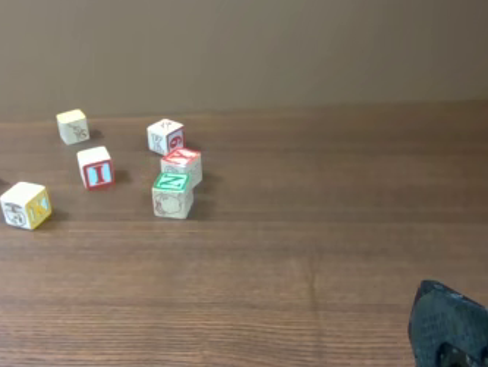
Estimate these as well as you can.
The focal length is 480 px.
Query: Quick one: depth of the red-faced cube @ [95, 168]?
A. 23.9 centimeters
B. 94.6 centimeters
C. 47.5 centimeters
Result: C.
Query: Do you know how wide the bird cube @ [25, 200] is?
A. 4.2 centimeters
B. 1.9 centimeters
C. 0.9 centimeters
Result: A.
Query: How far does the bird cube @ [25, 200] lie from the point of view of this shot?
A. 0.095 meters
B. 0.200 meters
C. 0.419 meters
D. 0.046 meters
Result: C.
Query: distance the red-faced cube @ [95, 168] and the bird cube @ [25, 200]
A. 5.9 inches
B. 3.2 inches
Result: B.
